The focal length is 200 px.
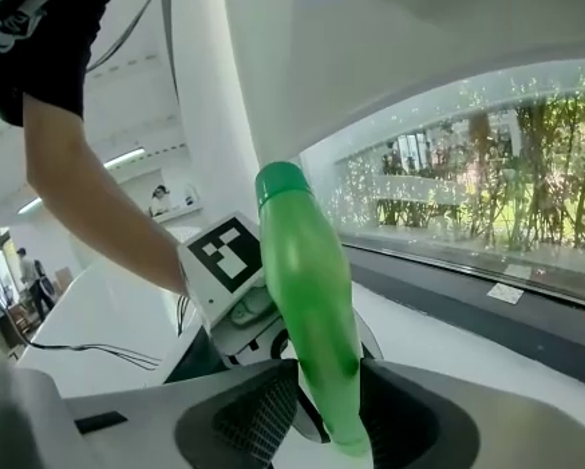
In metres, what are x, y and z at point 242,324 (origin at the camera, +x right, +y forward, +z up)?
(-0.041, 0.151, -0.071)

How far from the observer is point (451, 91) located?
0.257 metres

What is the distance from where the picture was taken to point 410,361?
8.06 inches

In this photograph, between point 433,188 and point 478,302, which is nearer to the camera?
point 478,302

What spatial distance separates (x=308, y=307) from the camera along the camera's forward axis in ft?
0.272

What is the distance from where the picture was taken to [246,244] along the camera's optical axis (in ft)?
0.562

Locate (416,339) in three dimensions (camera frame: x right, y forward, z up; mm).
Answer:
(176, 232, -150)

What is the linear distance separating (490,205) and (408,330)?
0.269 m

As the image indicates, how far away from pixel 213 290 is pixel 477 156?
434 mm

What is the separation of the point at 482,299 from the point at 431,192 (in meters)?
0.258

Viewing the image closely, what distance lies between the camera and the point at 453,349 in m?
0.187

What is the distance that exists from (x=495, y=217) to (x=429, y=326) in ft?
0.768

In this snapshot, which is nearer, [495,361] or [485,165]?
[495,361]

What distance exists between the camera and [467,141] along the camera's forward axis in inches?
10.48

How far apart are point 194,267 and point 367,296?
338 millimetres

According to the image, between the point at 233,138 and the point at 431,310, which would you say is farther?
the point at 233,138

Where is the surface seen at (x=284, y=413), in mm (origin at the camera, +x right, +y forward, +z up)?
(-7, 81, -90)

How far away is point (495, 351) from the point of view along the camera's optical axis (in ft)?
0.480

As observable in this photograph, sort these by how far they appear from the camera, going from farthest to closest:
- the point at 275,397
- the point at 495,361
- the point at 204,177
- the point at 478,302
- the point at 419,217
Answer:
1. the point at 204,177
2. the point at 419,217
3. the point at 478,302
4. the point at 495,361
5. the point at 275,397

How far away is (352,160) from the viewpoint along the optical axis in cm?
54.9

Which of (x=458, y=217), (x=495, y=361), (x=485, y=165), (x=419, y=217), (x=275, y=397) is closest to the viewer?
(x=275, y=397)

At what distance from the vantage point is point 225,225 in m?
0.176

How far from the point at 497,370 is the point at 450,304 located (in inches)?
4.30
